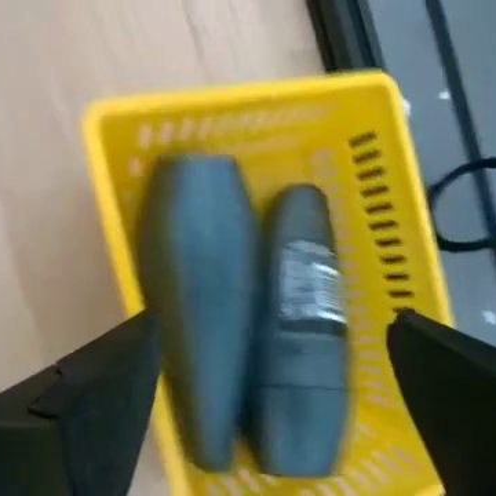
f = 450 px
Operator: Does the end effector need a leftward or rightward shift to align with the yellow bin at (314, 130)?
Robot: right
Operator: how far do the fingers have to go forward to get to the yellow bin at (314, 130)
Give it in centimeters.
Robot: 8.0
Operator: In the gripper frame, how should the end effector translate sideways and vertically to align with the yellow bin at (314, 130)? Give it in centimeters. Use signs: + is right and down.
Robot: [2.2, -4.0]
